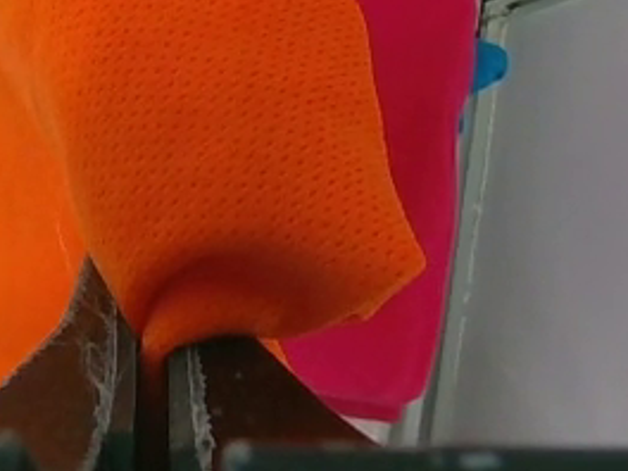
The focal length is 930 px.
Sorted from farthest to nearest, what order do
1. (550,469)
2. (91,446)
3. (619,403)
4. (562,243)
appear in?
1. (562,243)
2. (619,403)
3. (91,446)
4. (550,469)

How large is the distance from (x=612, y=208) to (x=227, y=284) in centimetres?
41.7

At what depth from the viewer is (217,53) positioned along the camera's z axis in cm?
10.7

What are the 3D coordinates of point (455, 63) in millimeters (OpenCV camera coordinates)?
(63, -78, 429)

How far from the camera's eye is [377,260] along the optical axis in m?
0.11

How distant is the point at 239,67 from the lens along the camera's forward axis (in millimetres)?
107

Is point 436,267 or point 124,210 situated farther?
point 436,267

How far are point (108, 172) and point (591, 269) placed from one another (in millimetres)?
424

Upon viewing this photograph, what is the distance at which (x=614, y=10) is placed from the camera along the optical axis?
0.51m

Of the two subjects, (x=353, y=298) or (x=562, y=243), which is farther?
(x=562, y=243)

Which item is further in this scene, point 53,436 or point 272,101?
point 272,101

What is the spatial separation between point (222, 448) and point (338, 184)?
0.133 ft

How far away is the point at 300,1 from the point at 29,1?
3.5 cm

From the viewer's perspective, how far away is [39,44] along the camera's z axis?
0.369ft

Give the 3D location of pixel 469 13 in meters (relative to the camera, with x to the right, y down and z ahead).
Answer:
(0.071, -0.103, 0.436)

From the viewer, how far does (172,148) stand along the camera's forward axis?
104mm

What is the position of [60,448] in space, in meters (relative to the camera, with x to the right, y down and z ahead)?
(-0.020, 0.017, 0.075)

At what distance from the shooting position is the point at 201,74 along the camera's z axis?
106 millimetres

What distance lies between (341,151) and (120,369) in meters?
0.04

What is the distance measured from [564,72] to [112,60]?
1.528 feet

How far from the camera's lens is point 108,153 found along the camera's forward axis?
106 millimetres

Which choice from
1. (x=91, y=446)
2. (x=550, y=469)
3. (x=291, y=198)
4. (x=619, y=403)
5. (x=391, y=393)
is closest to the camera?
(x=550, y=469)

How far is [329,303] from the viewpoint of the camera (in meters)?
0.11
